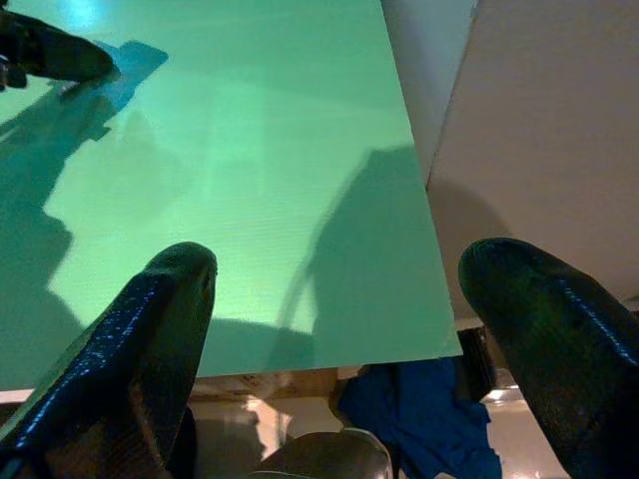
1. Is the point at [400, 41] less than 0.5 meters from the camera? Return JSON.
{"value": true}
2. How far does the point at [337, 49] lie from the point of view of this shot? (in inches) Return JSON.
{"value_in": 11.9}
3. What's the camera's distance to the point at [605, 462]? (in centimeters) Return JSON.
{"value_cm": 6.2}
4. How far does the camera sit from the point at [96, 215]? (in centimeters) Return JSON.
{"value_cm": 24.6}
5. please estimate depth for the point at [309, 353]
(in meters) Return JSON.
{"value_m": 0.198}
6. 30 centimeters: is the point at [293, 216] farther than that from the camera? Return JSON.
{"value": false}
